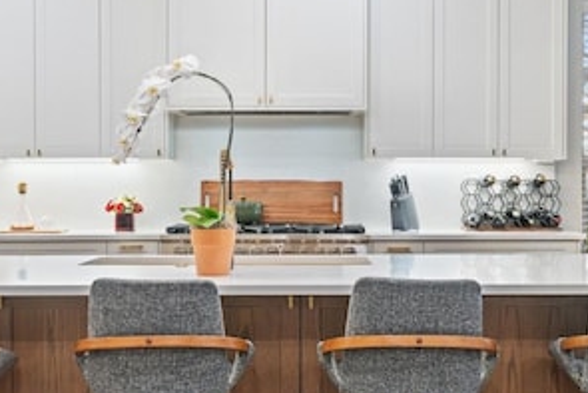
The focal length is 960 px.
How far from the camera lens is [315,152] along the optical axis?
19.6 feet

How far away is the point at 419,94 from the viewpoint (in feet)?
18.4

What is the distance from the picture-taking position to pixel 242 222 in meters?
5.73

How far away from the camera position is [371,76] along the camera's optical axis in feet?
18.4

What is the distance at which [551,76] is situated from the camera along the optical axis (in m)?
5.60

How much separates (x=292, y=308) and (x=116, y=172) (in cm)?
322

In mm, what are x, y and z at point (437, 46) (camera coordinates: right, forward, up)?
(834, 5593, 870)

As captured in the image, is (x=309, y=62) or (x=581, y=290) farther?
(x=309, y=62)

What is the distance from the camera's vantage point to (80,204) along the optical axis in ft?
19.7

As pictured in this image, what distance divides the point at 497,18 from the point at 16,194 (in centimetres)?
312

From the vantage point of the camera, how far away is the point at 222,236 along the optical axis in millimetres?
3027

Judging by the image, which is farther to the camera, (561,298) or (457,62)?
(457,62)

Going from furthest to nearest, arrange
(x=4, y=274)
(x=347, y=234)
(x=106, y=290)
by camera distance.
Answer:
(x=347, y=234) > (x=4, y=274) > (x=106, y=290)

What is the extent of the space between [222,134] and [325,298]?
3.05 metres

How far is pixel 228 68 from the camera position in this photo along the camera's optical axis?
5564 mm

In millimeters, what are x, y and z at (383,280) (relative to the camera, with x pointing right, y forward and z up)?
(241, 2596, -224)

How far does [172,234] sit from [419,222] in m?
1.56

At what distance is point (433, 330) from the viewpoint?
8.54ft

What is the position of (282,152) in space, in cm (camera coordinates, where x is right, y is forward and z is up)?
(-7, 596, 27)

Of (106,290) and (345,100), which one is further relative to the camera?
(345,100)

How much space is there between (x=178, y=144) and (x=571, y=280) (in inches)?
138

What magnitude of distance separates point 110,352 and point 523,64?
372cm

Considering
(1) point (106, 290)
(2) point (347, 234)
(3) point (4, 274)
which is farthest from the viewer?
(2) point (347, 234)
